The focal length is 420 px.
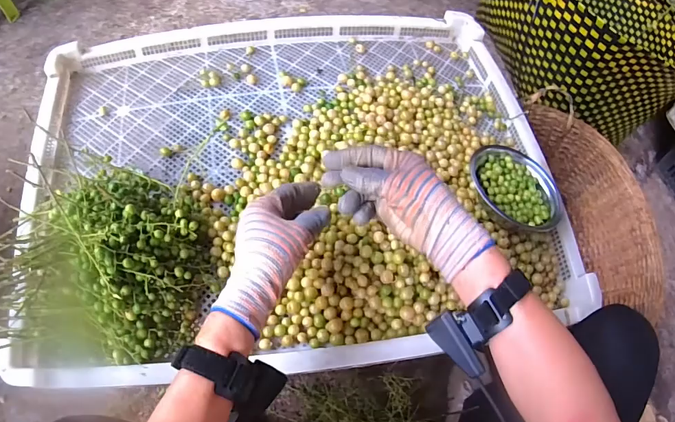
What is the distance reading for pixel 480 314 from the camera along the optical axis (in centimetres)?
34.5

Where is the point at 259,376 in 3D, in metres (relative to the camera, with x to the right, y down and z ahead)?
(-0.063, 0.140, 0.335)

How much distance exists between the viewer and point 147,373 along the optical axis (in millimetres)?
404

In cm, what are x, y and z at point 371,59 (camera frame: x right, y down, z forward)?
(7.2, -27.4, 73.8)

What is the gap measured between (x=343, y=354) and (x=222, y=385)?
0.193 metres

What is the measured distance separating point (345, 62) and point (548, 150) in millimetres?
561

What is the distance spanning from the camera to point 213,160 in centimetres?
59.7

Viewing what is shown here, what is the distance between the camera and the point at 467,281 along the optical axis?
1.170 feet

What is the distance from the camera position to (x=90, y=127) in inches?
23.60

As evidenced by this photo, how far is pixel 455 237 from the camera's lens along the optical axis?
0.358 meters

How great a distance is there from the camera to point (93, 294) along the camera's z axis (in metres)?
0.384

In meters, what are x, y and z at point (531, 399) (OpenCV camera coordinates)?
(0.175, 0.148, 0.310)

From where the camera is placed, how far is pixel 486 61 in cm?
74.3

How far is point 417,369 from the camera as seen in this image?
2.554ft
